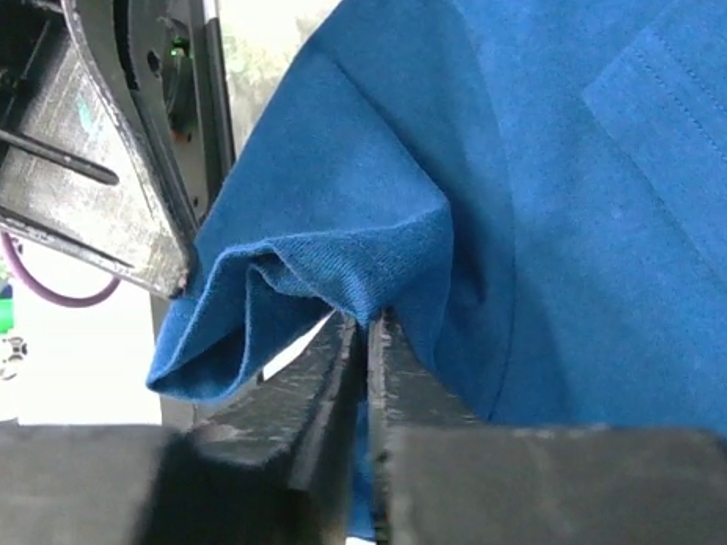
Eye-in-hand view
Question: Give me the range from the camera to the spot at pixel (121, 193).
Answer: roughly 17.5 cm

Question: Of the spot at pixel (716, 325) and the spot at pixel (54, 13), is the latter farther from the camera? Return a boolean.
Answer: true

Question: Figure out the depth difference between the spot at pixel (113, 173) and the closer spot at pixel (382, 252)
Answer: roughly 2.7 cm

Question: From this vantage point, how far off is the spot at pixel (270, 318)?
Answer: roughly 16.0 cm

